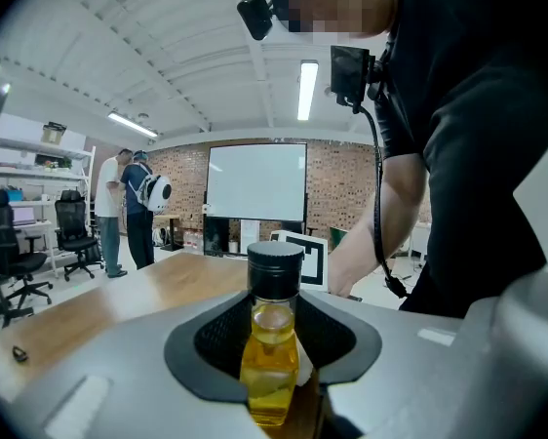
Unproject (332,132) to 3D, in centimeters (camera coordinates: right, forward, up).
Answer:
(126.9, 283.5, 191.3)

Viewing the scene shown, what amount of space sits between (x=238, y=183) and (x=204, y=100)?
6.820 feet

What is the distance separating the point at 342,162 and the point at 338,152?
229mm

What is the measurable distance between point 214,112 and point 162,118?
1272mm

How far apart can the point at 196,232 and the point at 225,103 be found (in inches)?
103.26

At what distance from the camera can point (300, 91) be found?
5.004 ft

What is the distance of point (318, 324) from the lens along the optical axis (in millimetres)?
78

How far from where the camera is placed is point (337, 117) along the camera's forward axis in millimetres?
2616

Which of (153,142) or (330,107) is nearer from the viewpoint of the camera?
(330,107)

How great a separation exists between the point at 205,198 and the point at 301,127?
101.06 inches

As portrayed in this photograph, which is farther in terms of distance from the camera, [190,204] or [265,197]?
[190,204]

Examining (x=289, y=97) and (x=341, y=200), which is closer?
(x=289, y=97)

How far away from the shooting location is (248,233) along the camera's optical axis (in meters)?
2.723

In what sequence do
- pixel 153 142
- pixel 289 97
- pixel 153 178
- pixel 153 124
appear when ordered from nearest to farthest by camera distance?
pixel 153 178 → pixel 289 97 → pixel 153 124 → pixel 153 142

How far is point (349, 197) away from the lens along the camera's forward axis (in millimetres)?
2874

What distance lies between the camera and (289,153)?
1.589 m

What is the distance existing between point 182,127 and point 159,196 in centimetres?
285.2

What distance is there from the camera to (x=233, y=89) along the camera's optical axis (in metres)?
1.955

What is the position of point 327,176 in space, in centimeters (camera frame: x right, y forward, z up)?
(110.3, 290.0, 90.4)

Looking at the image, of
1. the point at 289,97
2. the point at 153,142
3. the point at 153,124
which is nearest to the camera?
the point at 289,97

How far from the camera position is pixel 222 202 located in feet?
5.628

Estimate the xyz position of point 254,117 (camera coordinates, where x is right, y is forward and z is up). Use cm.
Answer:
(-41.5, 286.1, 225.1)

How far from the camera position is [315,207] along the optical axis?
2.958 m
